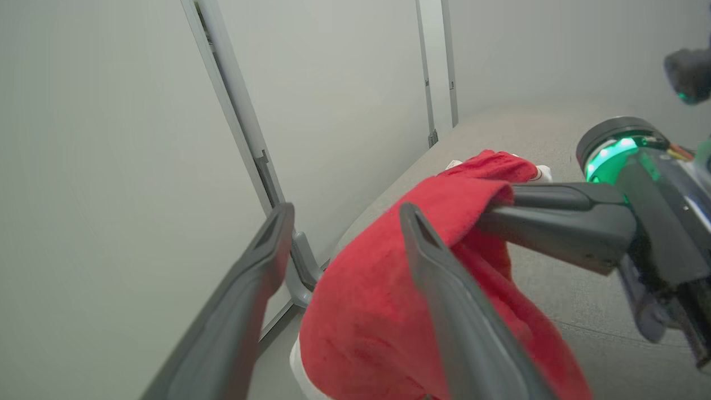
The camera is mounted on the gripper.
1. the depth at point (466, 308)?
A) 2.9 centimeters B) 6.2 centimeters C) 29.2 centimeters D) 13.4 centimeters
B)
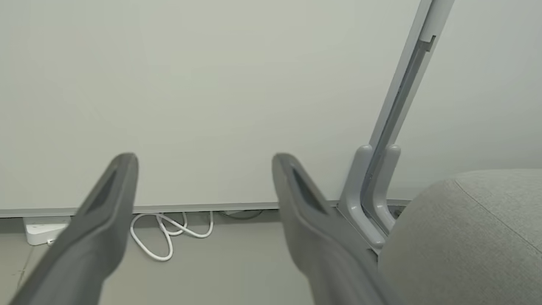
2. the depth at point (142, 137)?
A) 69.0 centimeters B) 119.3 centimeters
A)
